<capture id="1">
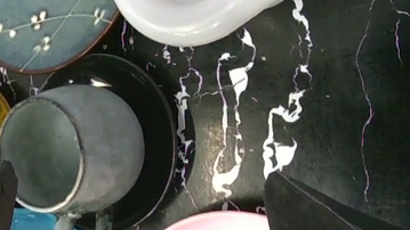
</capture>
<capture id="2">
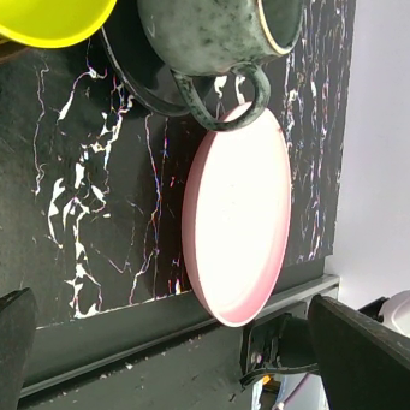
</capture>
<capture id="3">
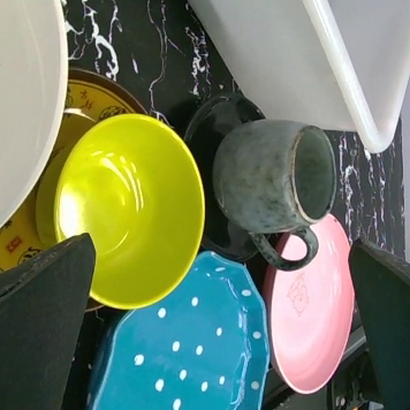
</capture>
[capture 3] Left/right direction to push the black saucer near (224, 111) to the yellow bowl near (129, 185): left.
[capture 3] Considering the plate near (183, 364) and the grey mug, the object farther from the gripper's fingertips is the plate.
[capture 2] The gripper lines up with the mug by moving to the right.
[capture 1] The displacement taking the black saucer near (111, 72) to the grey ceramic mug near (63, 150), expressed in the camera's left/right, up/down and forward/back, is 4.2 cm left, 6.4 cm down and 2.5 cm forward.
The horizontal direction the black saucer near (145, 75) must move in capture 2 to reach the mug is right.
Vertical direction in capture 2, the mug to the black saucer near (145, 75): down.
